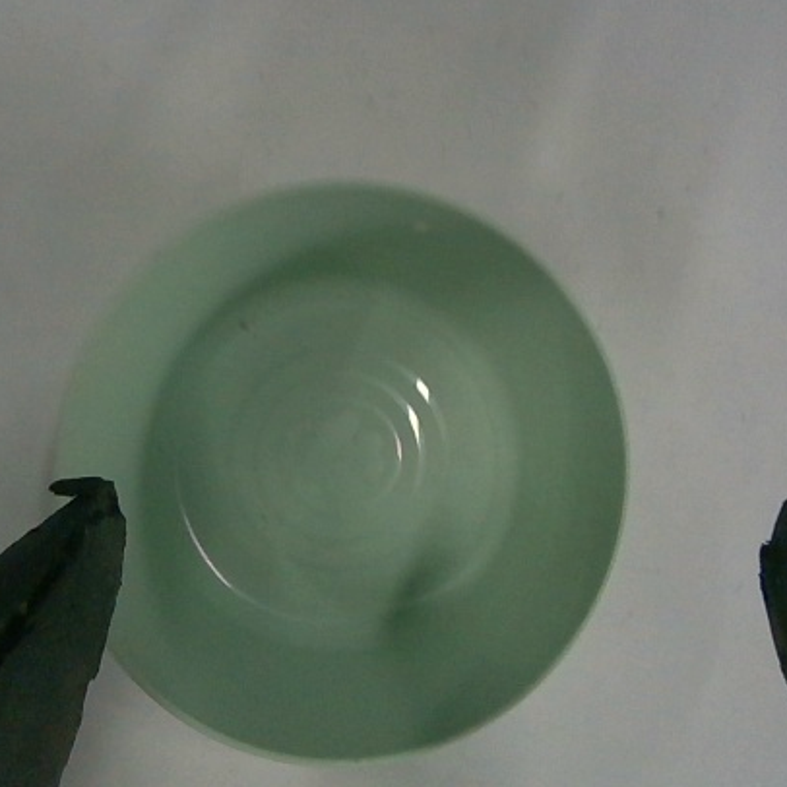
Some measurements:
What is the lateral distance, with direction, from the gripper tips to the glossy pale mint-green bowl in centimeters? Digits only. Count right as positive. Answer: -1.8
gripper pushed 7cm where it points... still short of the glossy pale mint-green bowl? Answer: Yep
